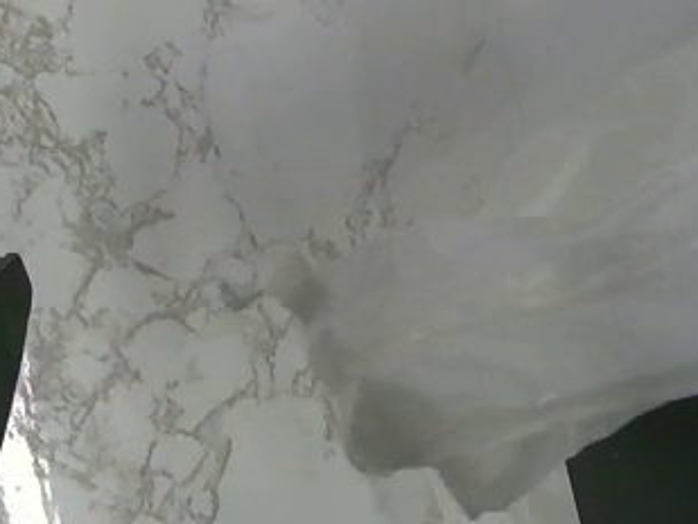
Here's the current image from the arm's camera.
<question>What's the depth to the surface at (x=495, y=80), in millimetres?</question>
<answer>About 312 mm from the camera.</answer>
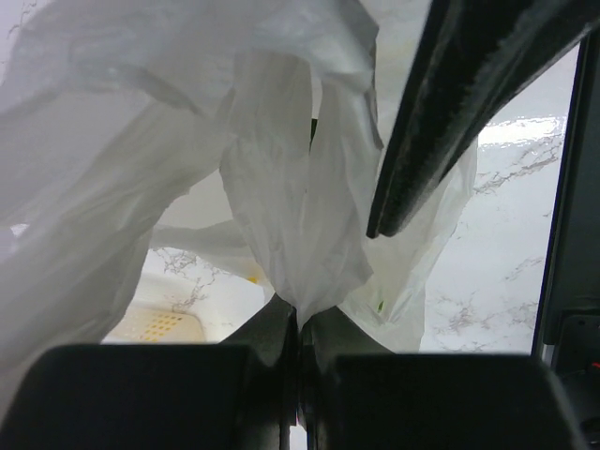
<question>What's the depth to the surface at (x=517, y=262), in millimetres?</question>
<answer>About 368 mm from the camera.</answer>
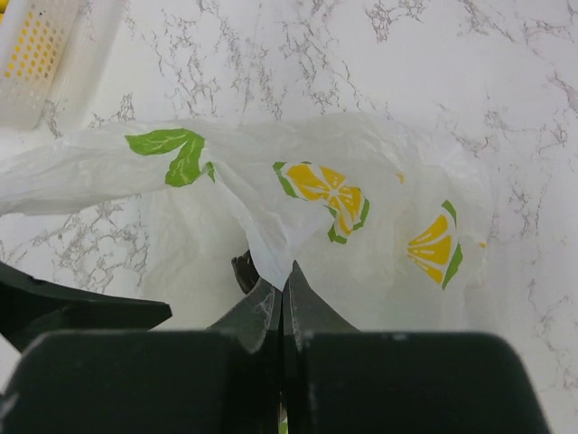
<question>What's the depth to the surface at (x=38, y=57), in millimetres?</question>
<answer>About 409 mm from the camera.</answer>
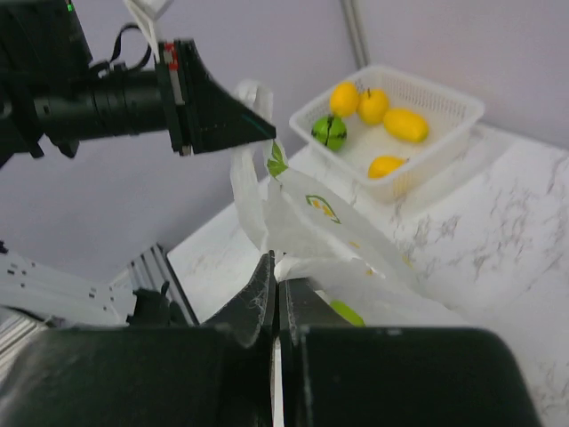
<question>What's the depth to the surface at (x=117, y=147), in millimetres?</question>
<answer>About 736 mm from the camera.</answer>
